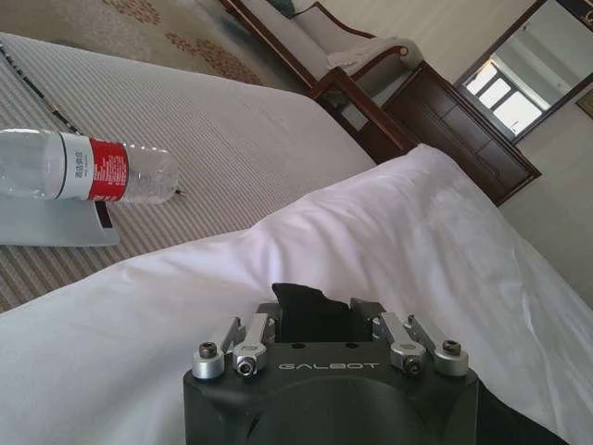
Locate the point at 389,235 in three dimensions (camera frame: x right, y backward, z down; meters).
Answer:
(0.100, -0.400, 0.008)

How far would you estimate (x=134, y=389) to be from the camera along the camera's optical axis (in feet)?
0.42

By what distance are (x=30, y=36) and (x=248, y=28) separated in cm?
208.9

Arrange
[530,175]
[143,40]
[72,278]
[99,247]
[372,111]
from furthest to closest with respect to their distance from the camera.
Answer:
1. [530,175]
2. [143,40]
3. [372,111]
4. [99,247]
5. [72,278]

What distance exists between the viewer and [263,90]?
42.57 inches

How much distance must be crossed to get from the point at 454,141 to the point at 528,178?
569 millimetres

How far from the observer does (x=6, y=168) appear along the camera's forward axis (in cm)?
30.5

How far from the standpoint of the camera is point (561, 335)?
25.52 inches

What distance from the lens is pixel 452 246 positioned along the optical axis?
56.9 cm

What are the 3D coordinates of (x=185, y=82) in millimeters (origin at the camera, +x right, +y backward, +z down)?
(-235, -759, -304)

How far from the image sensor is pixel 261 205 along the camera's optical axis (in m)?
0.61

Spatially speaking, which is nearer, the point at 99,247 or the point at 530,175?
the point at 99,247

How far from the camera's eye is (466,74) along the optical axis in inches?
115.24

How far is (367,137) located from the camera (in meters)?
3.01

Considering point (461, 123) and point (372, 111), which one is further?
point (461, 123)

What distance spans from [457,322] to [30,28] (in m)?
1.66

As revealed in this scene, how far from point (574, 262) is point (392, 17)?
2534mm

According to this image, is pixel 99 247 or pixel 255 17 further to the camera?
pixel 255 17

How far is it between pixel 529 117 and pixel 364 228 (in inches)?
123.60

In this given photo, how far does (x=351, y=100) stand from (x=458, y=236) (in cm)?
97.3

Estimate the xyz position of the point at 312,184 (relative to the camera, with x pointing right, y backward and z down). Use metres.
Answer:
(0.032, -0.828, -0.098)

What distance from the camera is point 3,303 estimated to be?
0.27 m

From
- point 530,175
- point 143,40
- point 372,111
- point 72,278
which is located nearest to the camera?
point 72,278
